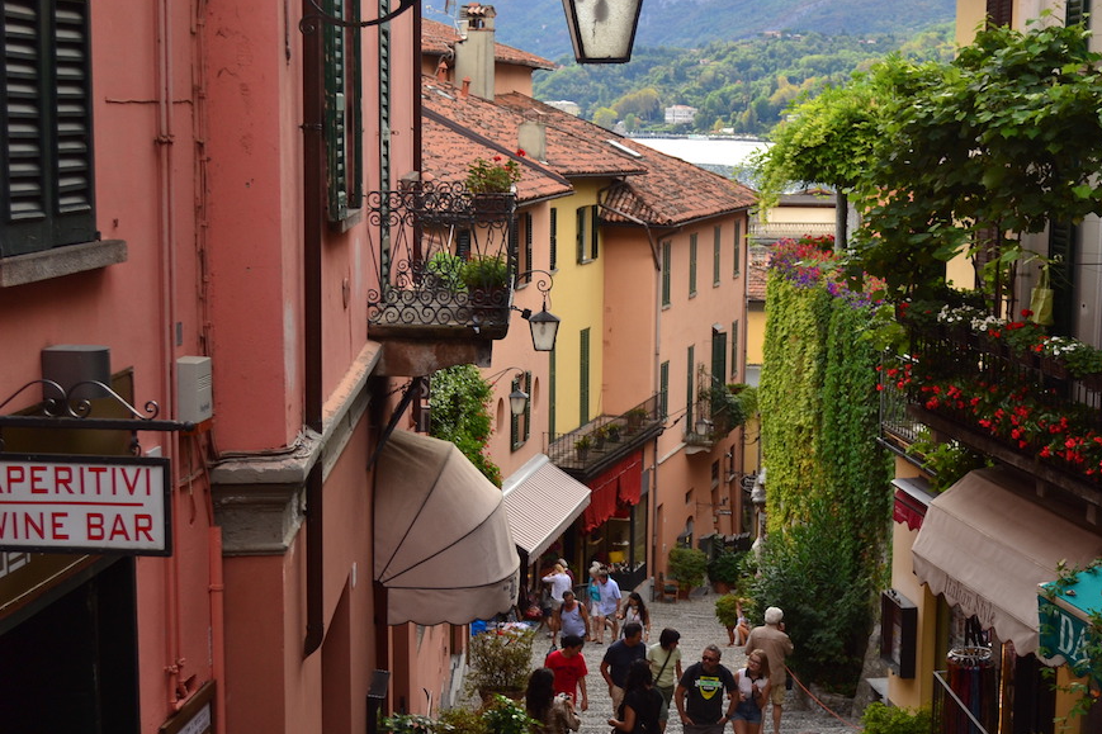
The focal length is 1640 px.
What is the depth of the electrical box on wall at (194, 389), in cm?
582.4
